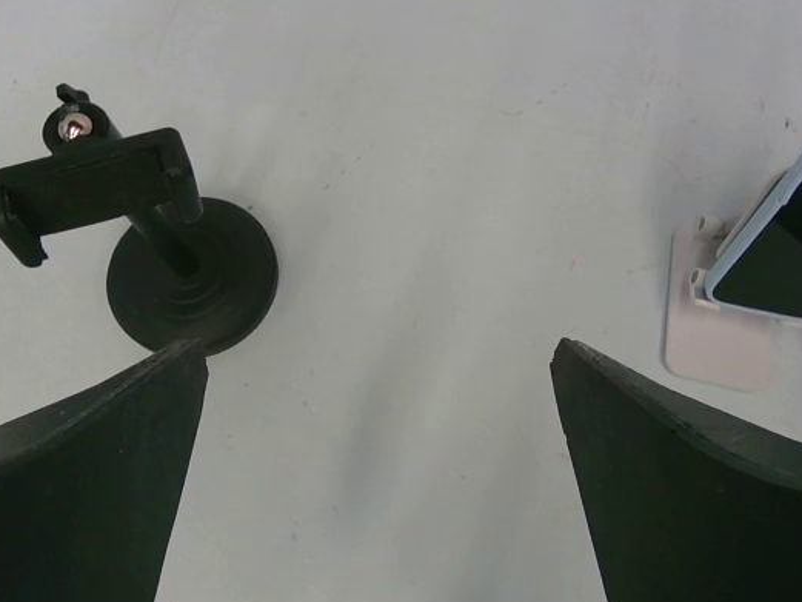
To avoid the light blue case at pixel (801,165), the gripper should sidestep left.
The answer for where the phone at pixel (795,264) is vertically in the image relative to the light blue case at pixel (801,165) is down.
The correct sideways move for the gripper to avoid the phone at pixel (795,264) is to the left.
